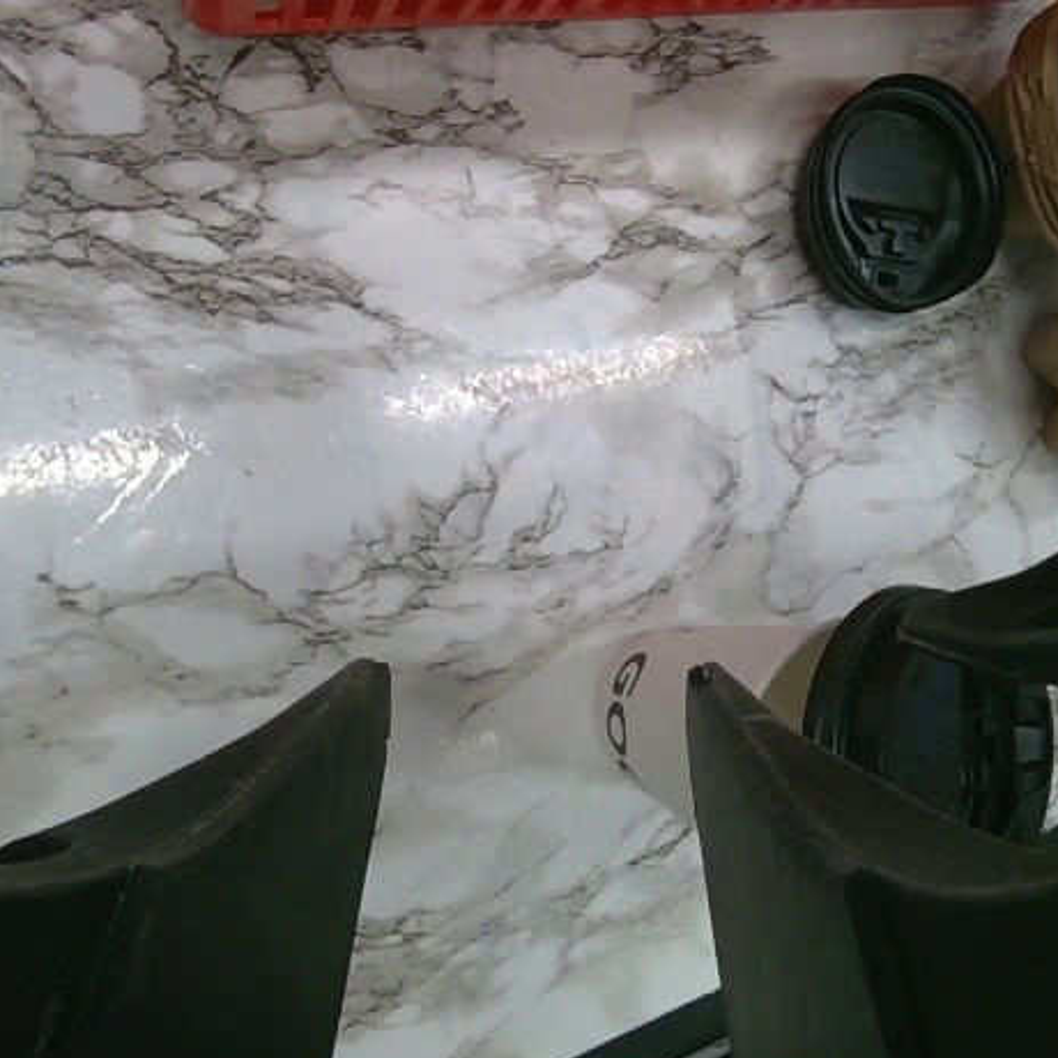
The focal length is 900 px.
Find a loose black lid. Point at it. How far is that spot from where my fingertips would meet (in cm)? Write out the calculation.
Where the fingertips would meet: pixel (535, 676), depth ≈ 14.9 cm
Loose black lid: pixel (902, 189), depth ≈ 37.8 cm
Ahead = object depth - fingertip depth = 37.8 - 14.9 = 22.9 cm
Right of the fingertips ≈ 14.5 cm
Down from the fingertips ≈ -17.6 cm
Straight-line distance = sqrt(ahead^2 + right^2 + down^2) = sqrt(22.9^2 + 14.5^2 + (-17.6)^2) = 32.3 cm
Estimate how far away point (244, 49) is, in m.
0.288
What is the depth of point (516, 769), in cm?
33.5
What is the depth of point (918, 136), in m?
0.379
